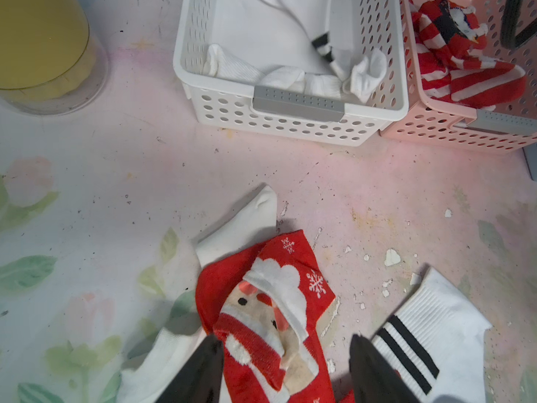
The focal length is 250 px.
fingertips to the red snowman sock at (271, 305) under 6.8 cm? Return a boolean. false
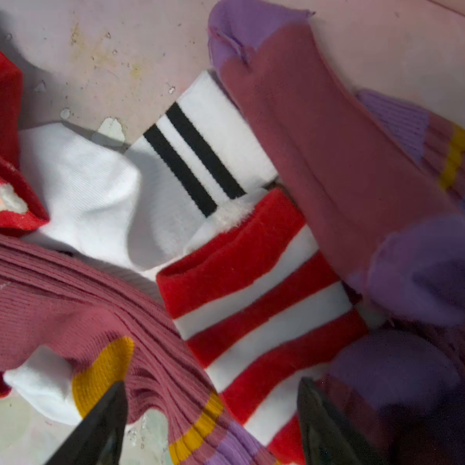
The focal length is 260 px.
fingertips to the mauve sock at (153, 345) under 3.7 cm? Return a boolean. false
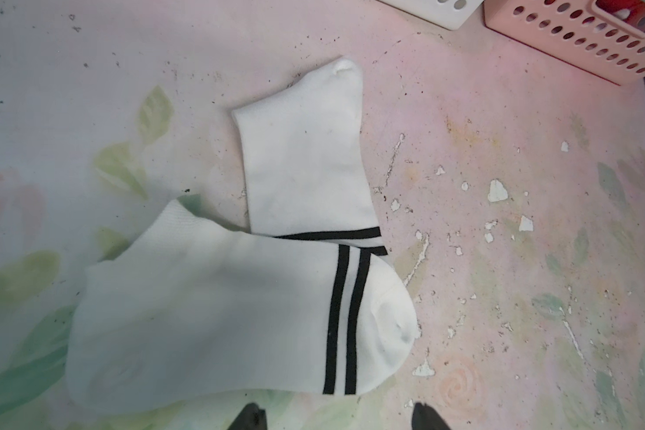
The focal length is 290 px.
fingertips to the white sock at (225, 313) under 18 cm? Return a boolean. true
